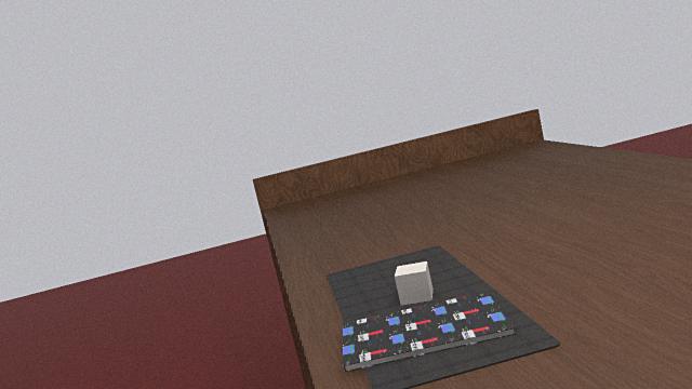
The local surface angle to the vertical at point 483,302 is 90 degrees.
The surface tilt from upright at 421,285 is 0 degrees.
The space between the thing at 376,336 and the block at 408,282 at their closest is 38 mm.
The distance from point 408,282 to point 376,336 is 143 mm.
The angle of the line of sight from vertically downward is 80 degrees.
